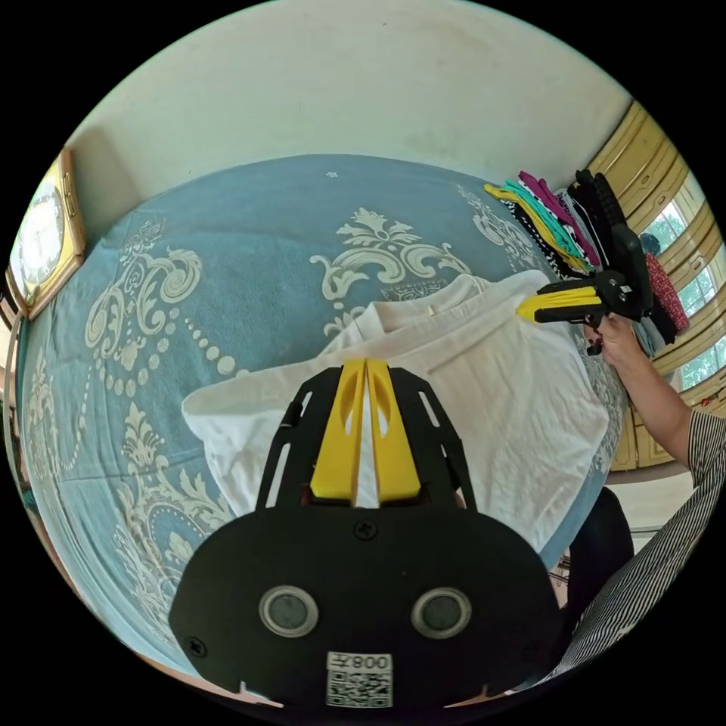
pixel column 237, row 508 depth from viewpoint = 12.9 centimeters.
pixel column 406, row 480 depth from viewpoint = 6.4 centimeters.
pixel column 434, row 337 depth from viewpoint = 22.2 centimeters.
